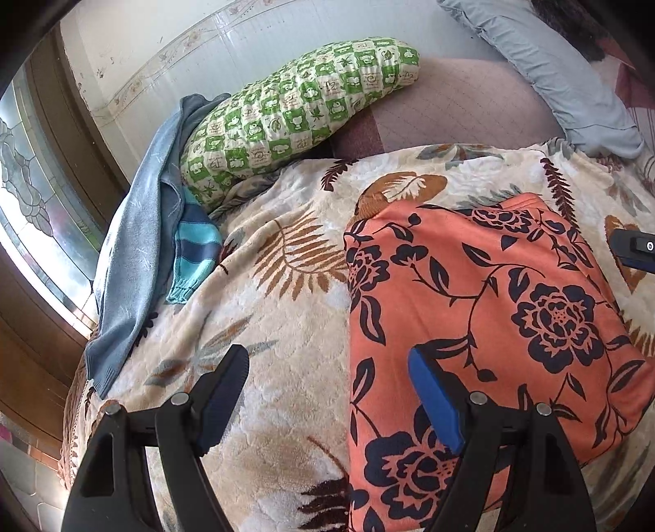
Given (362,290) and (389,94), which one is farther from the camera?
(389,94)

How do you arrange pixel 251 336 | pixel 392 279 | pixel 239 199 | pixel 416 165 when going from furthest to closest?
pixel 239 199, pixel 416 165, pixel 251 336, pixel 392 279

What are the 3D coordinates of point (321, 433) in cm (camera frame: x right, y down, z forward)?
(-0.4, 11.0, 15.9)

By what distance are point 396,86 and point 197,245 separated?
1.483 feet

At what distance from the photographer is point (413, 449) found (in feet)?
0.326

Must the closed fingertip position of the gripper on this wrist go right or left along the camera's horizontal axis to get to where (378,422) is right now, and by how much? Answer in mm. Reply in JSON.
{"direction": "right", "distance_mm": 27}

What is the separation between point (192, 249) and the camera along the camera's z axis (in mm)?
364

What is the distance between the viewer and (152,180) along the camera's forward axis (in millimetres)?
338

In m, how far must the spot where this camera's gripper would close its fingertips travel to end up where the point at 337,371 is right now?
0.073

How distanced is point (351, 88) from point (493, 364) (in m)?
0.434

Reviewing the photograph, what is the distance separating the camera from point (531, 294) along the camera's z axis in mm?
132

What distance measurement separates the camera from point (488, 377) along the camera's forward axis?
110mm

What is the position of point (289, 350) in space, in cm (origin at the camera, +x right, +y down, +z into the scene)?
(-3.3, 6.2, 21.8)

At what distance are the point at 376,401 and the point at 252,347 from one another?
149 mm

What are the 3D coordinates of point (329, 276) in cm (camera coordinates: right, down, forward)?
(0.3, -0.6, 26.7)

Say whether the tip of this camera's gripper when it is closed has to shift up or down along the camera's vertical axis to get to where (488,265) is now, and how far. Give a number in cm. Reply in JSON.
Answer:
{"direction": "up", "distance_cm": 4.7}

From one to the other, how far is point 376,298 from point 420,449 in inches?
3.87

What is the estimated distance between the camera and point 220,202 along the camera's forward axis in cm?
43.3

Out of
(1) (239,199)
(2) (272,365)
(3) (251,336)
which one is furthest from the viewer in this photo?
(1) (239,199)

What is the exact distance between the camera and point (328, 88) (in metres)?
0.328

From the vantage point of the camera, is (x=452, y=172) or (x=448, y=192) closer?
(x=448, y=192)

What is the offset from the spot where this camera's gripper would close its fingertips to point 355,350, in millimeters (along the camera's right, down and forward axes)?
(18, 8, 21)

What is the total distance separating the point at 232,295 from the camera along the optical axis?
0.962 ft

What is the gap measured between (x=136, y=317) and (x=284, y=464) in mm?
317

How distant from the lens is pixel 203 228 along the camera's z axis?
1.231 ft

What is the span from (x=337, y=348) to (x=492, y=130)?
20.83 inches
